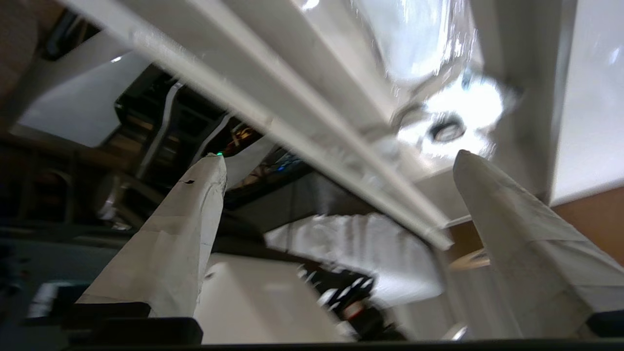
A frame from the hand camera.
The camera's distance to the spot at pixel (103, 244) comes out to 31.9 cm.
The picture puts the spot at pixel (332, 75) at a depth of 52.8 cm.
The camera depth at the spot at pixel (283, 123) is 29.3 cm.
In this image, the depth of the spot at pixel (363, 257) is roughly 138.4 cm.
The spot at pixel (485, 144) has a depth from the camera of 74.0 cm.
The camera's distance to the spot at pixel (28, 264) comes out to 29.0 cm.
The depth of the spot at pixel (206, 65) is 23.0 cm.
